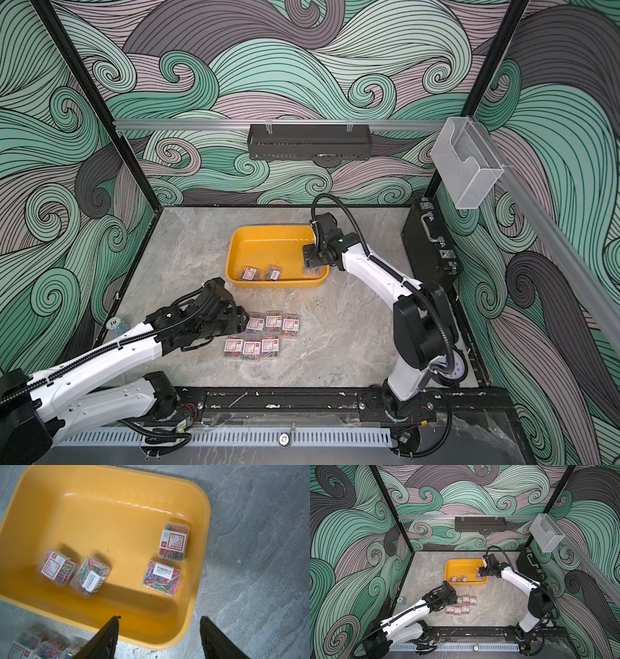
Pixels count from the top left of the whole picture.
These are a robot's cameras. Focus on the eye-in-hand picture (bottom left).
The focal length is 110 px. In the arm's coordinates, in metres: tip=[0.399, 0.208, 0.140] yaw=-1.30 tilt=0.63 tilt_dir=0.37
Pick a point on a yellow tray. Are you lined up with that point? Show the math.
Yellow tray: pixel (104, 506)
Spot straight below the gripper: (162, 598)
Error right in the picture ≈ -0.140 m
Error up in the picture ≈ 0.191 m
Picture right, in the arm's axes = (cos(yaw), sin(yaw)) = (cos(-1.30), sin(-1.30)) = (0.267, -0.964)
Picture up, in the arm's axes = (-sin(yaw), cos(yaw)) = (0.964, 0.267)
Move = error right × picture right + error up × picture up = -0.140 × (0.267, -0.964) + 0.191 × (0.964, 0.267) = (0.147, 0.186) m
Target = tip + move = (0.399, 0.208) + (0.147, 0.186) = (0.546, 0.394) m
Length of the move = √(0.147² + 0.186²) = 0.237 m
Lined up (within 0.02 m)? 0.237 ≥ 0.02, so no
